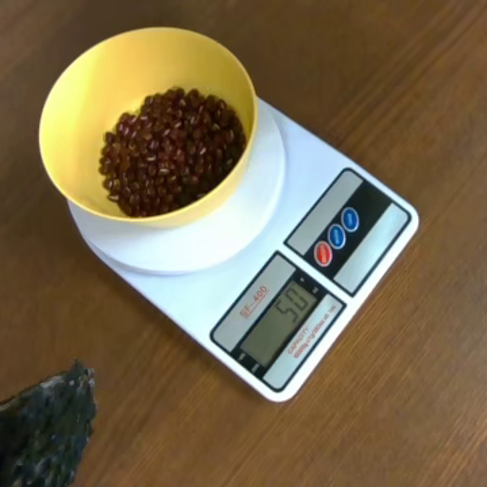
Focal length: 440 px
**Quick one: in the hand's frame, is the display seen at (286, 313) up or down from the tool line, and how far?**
Down by 8.5 centimeters

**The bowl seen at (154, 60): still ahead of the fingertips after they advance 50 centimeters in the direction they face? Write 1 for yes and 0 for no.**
0

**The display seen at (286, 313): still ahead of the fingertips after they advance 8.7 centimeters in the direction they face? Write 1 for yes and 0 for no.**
1

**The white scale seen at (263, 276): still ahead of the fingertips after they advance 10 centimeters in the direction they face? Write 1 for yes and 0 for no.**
1

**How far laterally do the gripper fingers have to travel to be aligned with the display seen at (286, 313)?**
Left by 1.1 centimeters

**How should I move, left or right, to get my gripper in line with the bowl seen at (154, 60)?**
Left

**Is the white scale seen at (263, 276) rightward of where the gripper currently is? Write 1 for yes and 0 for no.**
0

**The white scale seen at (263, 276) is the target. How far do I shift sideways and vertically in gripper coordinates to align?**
Left by 2.5 centimeters; down by 6.6 centimeters

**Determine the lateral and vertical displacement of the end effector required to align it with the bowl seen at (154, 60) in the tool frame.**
Left by 9.1 centimeters; up by 5.6 centimeters

